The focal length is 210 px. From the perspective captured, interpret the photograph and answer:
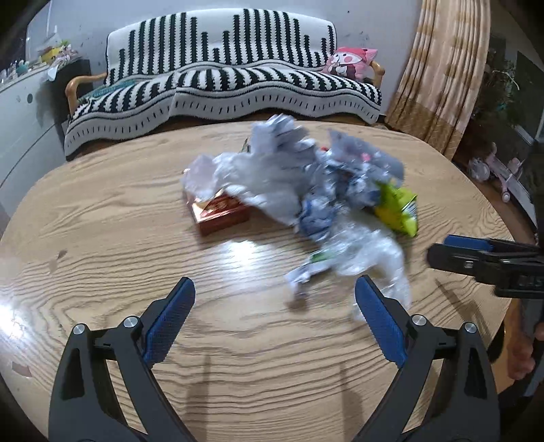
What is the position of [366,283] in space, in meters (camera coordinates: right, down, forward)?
(0.050, 0.034, 0.100)

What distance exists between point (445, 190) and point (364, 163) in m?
0.29

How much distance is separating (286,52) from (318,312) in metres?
1.47

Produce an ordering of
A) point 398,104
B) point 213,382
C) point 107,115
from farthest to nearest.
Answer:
point 398,104 → point 107,115 → point 213,382

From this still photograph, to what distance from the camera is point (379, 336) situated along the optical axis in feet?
0.25

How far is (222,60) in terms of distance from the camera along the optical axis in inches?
37.67

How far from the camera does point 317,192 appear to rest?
0.676 ft

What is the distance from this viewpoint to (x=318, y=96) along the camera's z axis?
823mm

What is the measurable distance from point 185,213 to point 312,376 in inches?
8.06

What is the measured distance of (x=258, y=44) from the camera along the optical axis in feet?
3.20

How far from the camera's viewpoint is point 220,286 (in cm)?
17.0

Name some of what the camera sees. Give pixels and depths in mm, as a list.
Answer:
- red box [221,213]: 196 mm
- green packet [398,213]: 188 mm

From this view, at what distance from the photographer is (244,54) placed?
0.98 m

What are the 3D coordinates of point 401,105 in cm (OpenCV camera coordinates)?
(135.6, -119.8, 163.8)

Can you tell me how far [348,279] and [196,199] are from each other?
0.552ft

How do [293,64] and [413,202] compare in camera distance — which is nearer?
[413,202]

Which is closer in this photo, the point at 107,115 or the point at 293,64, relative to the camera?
the point at 107,115

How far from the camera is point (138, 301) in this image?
148mm
